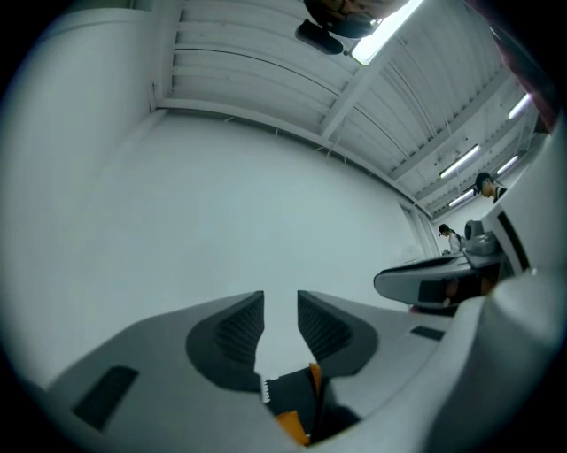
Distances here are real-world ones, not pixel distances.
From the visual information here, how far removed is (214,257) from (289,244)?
441 millimetres

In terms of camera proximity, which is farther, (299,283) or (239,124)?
(239,124)

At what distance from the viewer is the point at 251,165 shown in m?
1.022

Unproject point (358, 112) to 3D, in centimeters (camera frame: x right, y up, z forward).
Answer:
(93.0, 142.9, 125.9)

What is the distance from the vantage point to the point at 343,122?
140.8 centimetres

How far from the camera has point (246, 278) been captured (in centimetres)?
64.2

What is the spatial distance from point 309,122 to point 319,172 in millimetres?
735

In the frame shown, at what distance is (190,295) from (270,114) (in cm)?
183.8

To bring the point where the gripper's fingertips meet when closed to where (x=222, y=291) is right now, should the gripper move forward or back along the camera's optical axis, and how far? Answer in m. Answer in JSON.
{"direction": "forward", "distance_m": 0.456}

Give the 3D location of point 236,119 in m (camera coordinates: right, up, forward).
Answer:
(-0.546, 1.195, 1.226)

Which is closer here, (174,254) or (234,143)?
(174,254)

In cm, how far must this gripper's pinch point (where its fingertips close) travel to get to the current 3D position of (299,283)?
69.7

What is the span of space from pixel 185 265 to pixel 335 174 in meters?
1.683

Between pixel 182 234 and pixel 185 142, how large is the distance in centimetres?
84.2

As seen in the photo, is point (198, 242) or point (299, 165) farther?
point (299, 165)

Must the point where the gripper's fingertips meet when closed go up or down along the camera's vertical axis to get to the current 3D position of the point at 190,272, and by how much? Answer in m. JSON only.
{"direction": "down", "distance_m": 0.172}

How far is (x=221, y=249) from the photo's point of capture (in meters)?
0.653

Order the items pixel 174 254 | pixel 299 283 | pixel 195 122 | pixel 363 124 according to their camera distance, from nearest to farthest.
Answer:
pixel 174 254 → pixel 299 283 → pixel 195 122 → pixel 363 124

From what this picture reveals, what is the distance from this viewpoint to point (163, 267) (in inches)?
19.26

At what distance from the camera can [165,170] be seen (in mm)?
691

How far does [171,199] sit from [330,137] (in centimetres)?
191.4

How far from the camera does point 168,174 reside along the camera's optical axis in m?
0.692

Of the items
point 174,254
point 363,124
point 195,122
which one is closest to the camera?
point 174,254

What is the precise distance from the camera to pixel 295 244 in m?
0.857

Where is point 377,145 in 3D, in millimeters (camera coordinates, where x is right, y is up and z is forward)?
(1487, 1283, 1691)

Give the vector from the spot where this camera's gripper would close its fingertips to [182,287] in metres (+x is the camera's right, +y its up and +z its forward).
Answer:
(-0.474, -0.230, 0.386)

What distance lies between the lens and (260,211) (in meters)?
0.863
